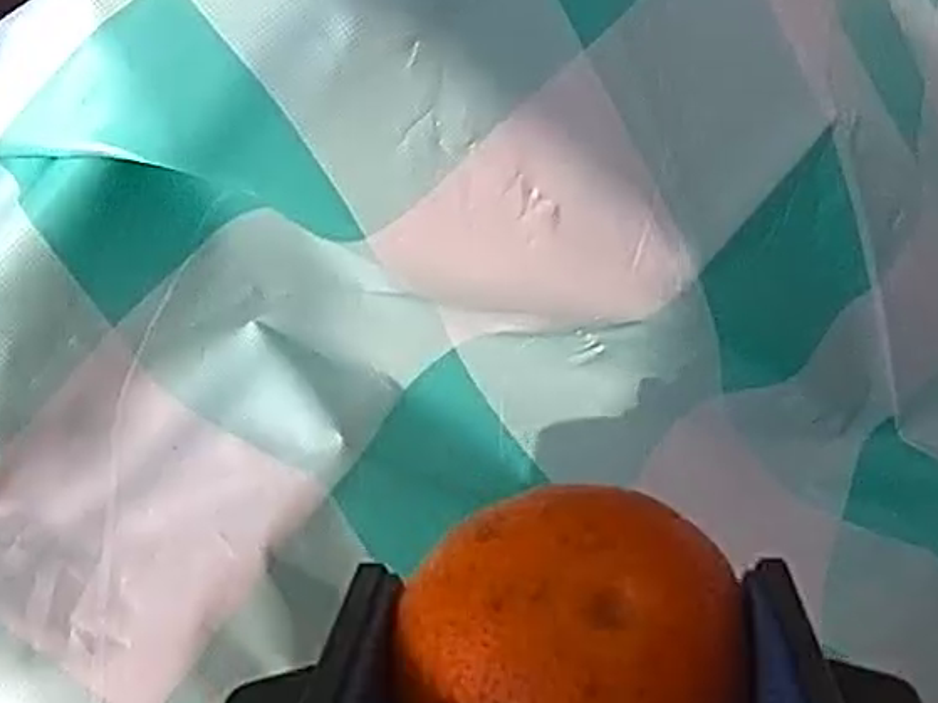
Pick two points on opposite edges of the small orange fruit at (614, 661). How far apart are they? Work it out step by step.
Actual size: about 3.7 cm
Edges: (395, 661), (742, 661)
Apparent size = 742 - 395 = 347 px
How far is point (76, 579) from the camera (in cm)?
14.6
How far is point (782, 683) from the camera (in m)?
0.098
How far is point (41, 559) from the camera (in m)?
0.147
